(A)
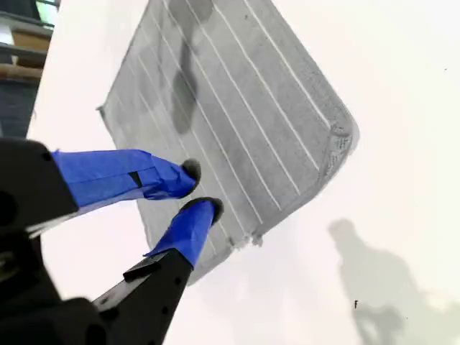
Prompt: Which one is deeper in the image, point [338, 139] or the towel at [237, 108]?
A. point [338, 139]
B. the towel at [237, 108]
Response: B

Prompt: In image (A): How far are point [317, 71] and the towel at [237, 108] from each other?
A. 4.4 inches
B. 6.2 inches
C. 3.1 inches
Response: C

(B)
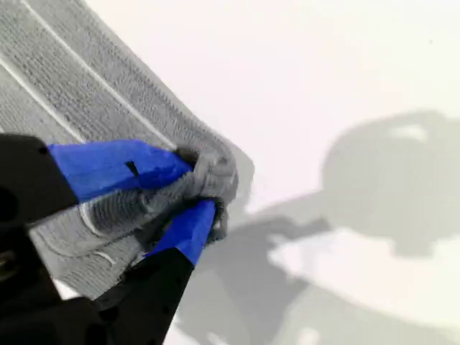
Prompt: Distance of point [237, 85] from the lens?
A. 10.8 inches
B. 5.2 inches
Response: B

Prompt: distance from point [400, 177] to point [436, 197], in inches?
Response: 0.6 inches.

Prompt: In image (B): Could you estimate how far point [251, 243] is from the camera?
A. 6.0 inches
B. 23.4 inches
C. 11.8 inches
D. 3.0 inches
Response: A

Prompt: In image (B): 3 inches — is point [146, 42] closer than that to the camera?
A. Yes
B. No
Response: B

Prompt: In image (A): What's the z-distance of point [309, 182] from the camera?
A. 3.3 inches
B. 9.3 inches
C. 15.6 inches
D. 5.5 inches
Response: B

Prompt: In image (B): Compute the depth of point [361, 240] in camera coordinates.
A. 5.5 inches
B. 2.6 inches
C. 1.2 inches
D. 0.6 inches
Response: A

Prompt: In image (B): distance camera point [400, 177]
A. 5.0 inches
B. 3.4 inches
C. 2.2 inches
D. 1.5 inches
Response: A

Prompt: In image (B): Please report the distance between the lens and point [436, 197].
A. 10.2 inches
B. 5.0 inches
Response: B

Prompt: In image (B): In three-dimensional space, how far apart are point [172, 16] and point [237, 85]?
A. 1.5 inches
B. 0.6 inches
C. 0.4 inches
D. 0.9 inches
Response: A

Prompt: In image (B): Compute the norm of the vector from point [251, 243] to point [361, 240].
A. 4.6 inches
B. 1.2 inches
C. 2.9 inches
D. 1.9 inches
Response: D

